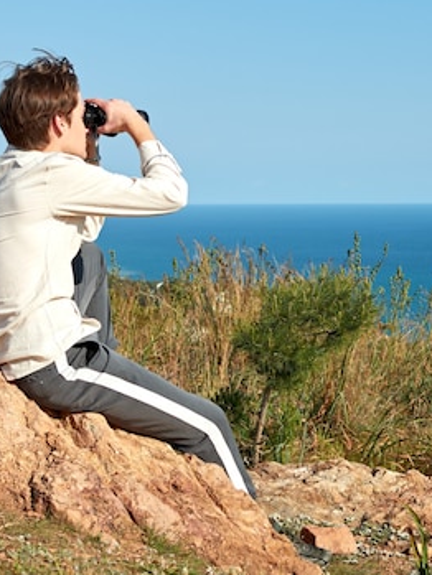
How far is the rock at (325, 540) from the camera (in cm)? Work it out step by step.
Edges: (300, 538), (355, 538)
Physical size ≈ 23.1 cm
Apparent size = 355 - 300 = 55 px
Focal length ≈ 1140 px
Depth = focal length * physical size / apparent size = 1140 * 23.1 / 55 = 478.8 cm
